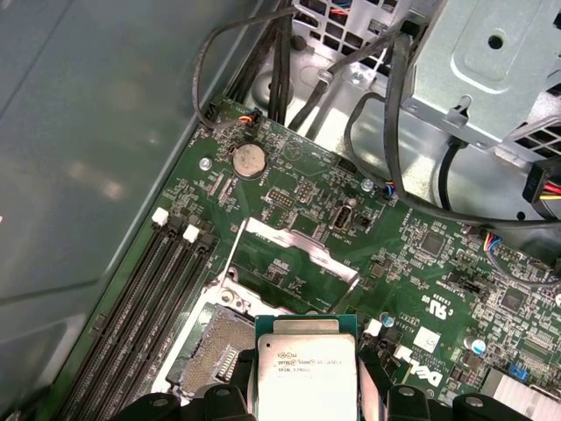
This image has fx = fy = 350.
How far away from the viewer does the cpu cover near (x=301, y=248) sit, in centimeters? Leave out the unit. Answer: 21.0
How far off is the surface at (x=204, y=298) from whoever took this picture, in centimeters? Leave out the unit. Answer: 20.7
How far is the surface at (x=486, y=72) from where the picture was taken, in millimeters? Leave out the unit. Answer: 134
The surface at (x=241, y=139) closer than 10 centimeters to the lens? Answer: No.
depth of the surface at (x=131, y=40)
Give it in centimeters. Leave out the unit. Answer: 12.7
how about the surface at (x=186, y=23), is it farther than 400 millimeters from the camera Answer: No.
